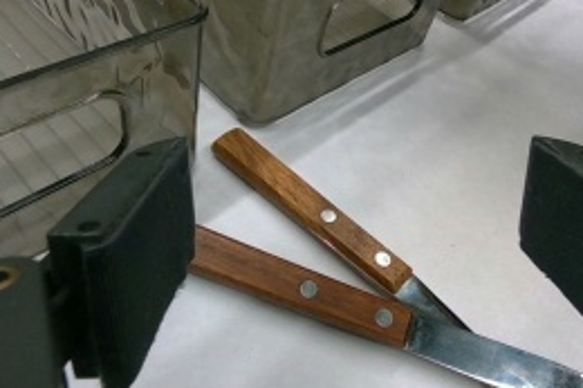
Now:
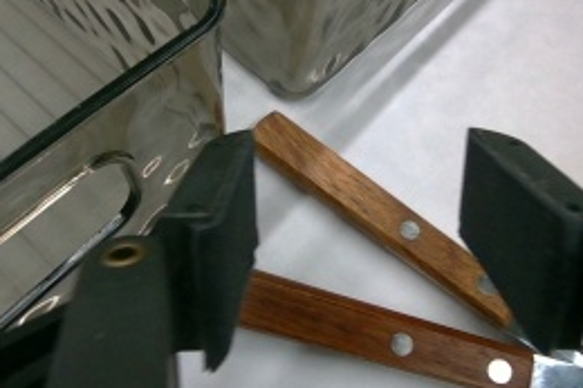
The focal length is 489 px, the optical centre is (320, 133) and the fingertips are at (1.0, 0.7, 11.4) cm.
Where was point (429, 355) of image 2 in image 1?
[329, 299]
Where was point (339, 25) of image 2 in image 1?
[292, 69]
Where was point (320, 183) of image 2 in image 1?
[264, 177]
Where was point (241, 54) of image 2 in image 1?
[219, 90]
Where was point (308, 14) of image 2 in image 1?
[267, 52]
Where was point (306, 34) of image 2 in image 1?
[266, 70]
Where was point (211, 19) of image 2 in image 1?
[195, 19]
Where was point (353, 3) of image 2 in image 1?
[303, 54]
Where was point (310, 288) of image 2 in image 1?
[244, 244]
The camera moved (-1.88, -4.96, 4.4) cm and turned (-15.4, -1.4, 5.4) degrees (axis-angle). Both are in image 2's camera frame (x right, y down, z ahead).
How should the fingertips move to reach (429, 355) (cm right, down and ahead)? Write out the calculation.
Same point in image 1: (329, 299)
Lens distortion: small
With the camera's turn undone = (329, 299) rotated by (15.4, 1.4, -5.4) degrees = (349, 160)
Parallax in y = 160 - 355 = -195 px
Pixels from centre = 160 - 133 = 27 px
Depth = (focal length * move down - pixels from centre * move ahead) / parallax = (489 * (-4.96) - 27 * 4.4) / (-195) = (-2425.44 - 118.8) / (-195) = -2544.24 / (-195) = 13.0 cm
Right of the camera = (x - centre x) * depth / focal length = (429 - 320) * 13.0 / 489 = 2.9 cm
Down from the camera = (y - centre y) * depth / focal length = (355 - 133) * 13.0 / 489 = 5.9 cm
Offset = (right, down, depth) - fingertips = (2.9, 5.9, 13.0) - (1.0, 0.7, 11.4) = (1.9, 5.2, 1.6) cm
Is that point where the fingertips would close? no
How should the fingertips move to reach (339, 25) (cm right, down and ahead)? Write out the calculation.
Same point in image 1: (292, 69)
Lens distortion: small
With the camera's turn undone = (292, 69) rotated by (15.4, 1.4, -5.4) degrees = (290, -70)
Parallax in y = -70 - 25 = -95 px
Pixels from centre = -70 - 133 = -203 px
Depth = (focal length * move down - pixels from centre * move ahead) / parallax = (489 * (-4.96) - (-203) * 4.4) / (-95) = (-2425.44 - (-893.2)) / (-95) = -1532.24 / (-95) = 16.1 cm
Right of the camera = (x - centre x) * depth / focal length = (339 - 320) * 16.1 / 489 = 0.6 cm
Down from the camera = (y - centre y) * depth / focal length = (25 - 133) * 16.1 / 489 = -3.6 cm
Offset = (right, down, depth) - fingertips = (0.6, -3.6, 16.1) - (1.0, 0.7, 11.4) = (-0.4, -4.3, 4.7) cm
Is that point where the fingertips would close? no
